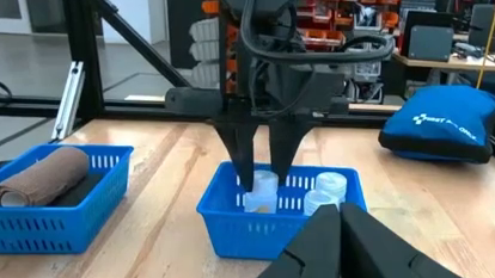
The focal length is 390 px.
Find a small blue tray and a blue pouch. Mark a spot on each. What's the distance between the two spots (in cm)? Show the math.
Small blue tray: pixel (250, 235), depth: about 34.3 cm
Blue pouch: pixel (438, 130), depth: about 57.4 cm
Difference in the image plane: about 27.1 cm
Depth difference = 57.4 - 34.3 = 23.1 cm
Total distance = sqrt(difference in the image plane^2 + depth difference^2) = sqrt(27.1^2 + 23.1^2) = 35.6 cm
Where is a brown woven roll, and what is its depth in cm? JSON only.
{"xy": [42, 181], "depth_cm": 35.2}
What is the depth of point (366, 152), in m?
0.641
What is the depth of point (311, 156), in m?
0.613
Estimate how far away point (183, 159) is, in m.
0.577
